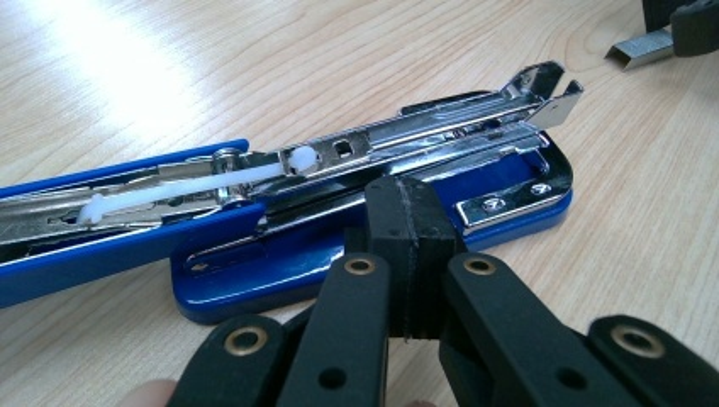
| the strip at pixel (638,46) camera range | 7.1 inches. |
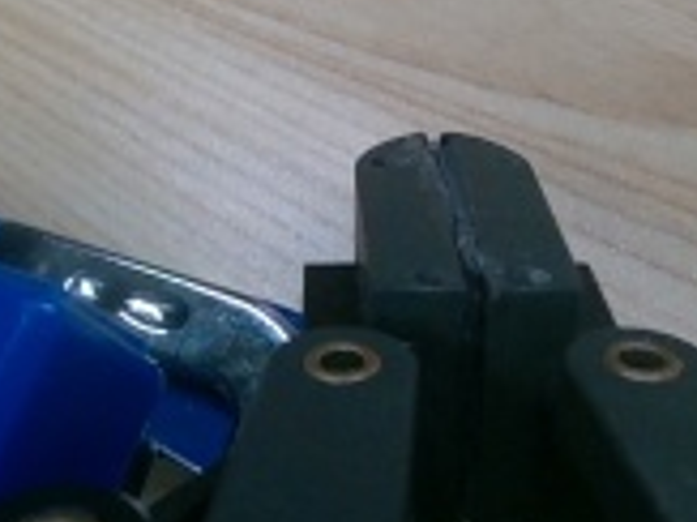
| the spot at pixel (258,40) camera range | 5.3 inches. |
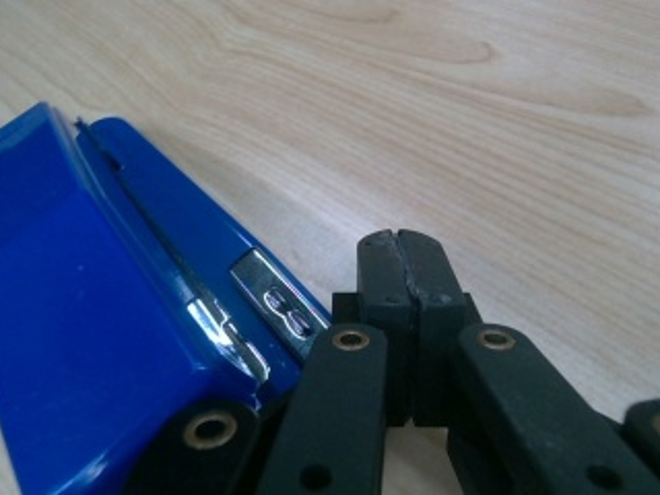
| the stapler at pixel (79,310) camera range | 3.1 inches. |
